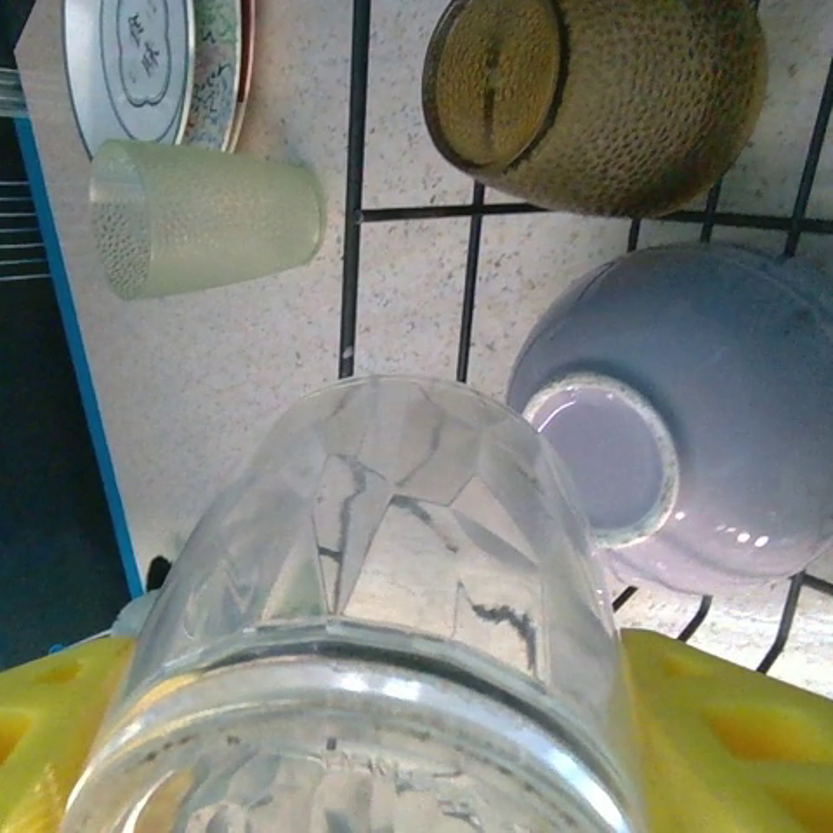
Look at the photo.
(1) What gripper opening do I need for the pale frosted translucent cup located at [186, 217], in centimetres? Write numbers in words.
Solution: seven centimetres
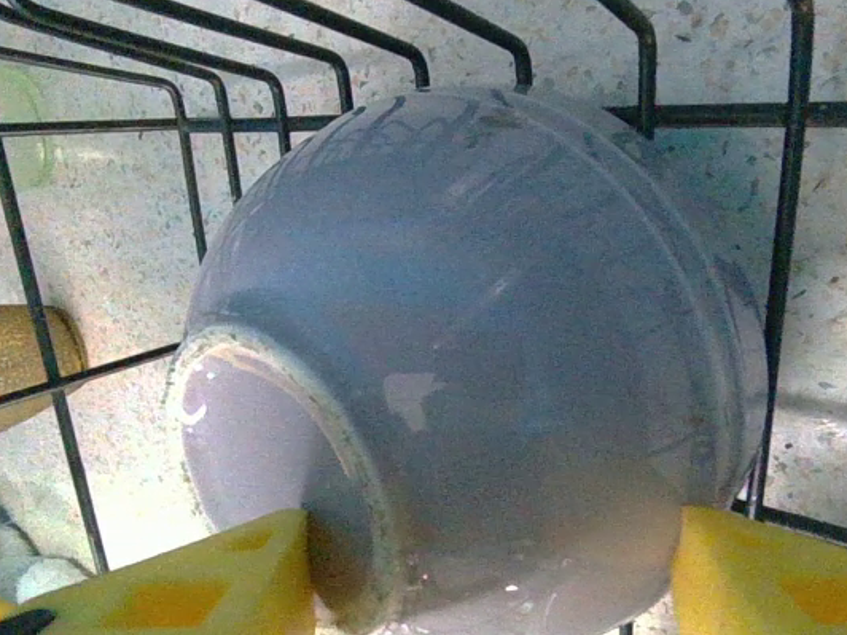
(2) What gripper opening do I need for the lilac rounded ceramic bowl, in centimetres? Write numbers in words.
Solution: nine centimetres
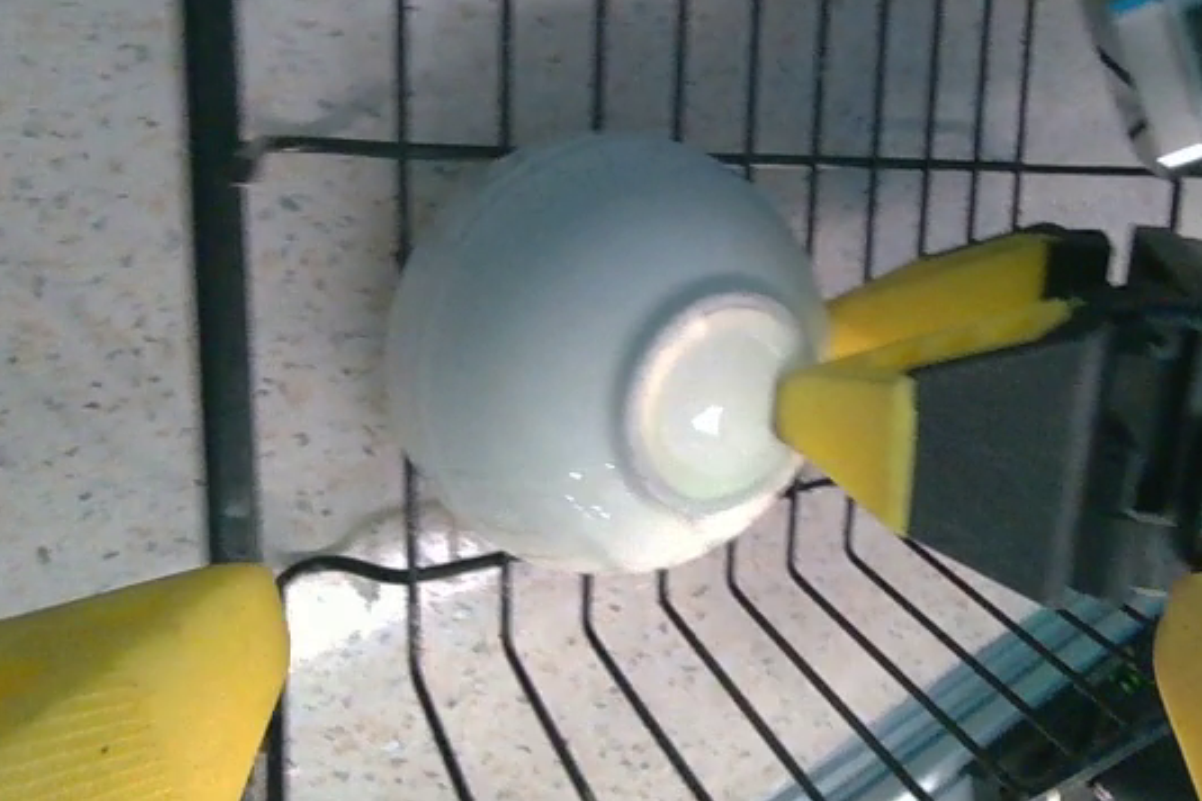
(3) What gripper opening do I need for the white bowl, in centimetres? Write numbers in words.
Solution: nine centimetres
